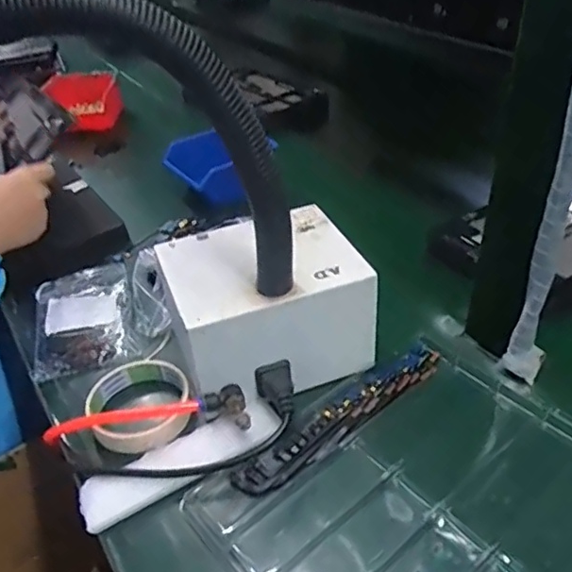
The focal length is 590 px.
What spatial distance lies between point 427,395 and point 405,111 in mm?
1224

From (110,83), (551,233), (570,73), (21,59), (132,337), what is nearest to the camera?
(570,73)

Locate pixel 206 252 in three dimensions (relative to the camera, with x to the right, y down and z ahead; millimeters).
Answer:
(-68, -28, 506)

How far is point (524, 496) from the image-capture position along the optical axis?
0.415 m

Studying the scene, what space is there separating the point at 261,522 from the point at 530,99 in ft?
1.127

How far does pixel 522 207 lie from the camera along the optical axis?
43.5 cm

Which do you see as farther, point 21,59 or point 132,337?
point 21,59

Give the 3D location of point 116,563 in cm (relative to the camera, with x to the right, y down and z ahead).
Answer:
(-11.9, 19.4, 40.6)

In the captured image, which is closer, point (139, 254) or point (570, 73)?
point (570, 73)

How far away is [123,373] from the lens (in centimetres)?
52.3

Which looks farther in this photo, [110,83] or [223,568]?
[110,83]

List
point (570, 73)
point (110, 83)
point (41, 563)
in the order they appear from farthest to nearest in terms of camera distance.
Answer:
point (110, 83)
point (41, 563)
point (570, 73)

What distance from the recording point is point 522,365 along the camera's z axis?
19.41 inches

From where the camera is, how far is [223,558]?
1.295ft

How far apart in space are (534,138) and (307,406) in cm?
26.3

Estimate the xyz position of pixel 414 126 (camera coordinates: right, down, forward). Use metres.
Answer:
(0.334, -0.415, 1.565)

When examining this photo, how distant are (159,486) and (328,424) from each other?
141mm

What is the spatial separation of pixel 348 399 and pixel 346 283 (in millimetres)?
101

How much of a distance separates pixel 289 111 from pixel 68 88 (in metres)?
0.405

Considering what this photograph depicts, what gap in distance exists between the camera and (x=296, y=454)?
0.453 metres

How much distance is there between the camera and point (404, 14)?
4.672 ft

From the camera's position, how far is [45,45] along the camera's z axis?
1.334 m

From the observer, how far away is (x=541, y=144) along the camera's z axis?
405 millimetres
